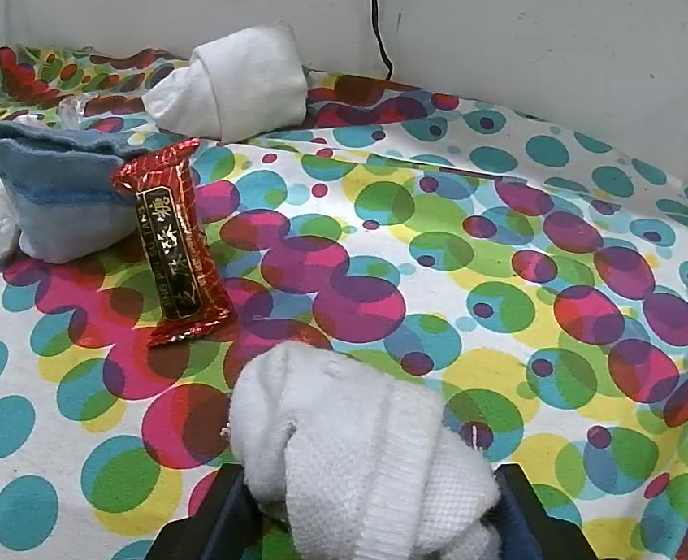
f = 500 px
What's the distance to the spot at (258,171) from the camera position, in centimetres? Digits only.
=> 21.7
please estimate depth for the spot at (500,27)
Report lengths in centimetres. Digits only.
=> 24.3
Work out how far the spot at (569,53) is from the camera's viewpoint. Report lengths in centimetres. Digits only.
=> 23.6
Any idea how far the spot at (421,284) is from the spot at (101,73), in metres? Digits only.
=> 0.323
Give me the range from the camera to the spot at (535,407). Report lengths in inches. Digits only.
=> 5.4
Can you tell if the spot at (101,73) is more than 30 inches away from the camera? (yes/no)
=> No
